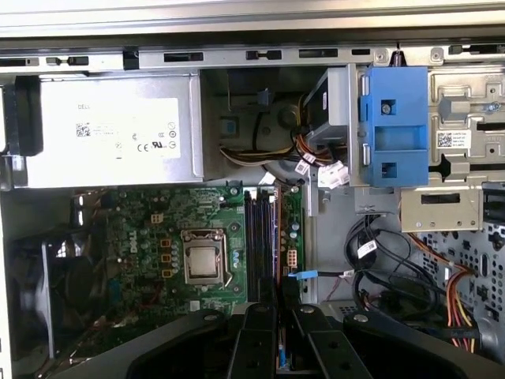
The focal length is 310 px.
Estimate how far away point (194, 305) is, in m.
0.38
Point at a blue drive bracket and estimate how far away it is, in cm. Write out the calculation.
Pixel: (393, 108)
Edge pixels: (393, 67), (395, 187)
Span in the image = sqrt((395 - 393)**2 + (187 - 67)**2) = 120 px
Physical span ~ 8.1 cm
Distance from the camera = focal length * physical span / span in the image = 310 * 8.1 / 120 = 20.9 cm
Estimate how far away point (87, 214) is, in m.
0.32
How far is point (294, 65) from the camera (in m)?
0.22
